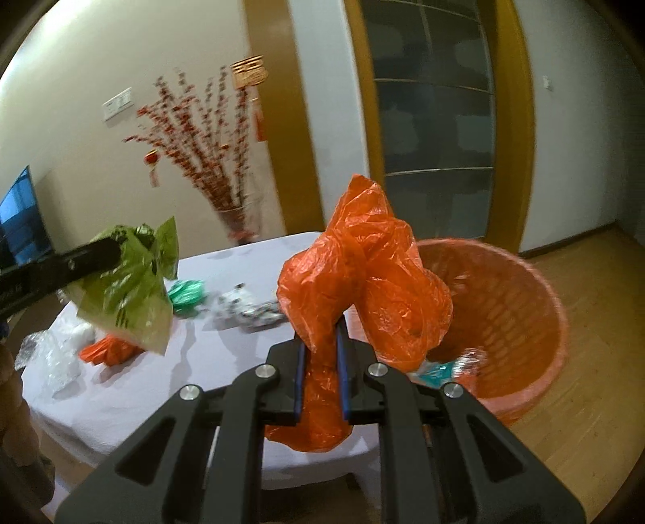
Q: dist pixel [288, 148] to pixel [460, 255] (metres)? Just the number.
A: 0.700
Q: Depth to pixel [280, 130], please. Answer in metres. Just the number.
A: 0.775
Q: Say the depth of pixel [446, 403]. Answer in metres. Just the number.
A: 0.060
Q: Which is closer: pixel [288, 148], pixel [387, 396]?
A: pixel [387, 396]
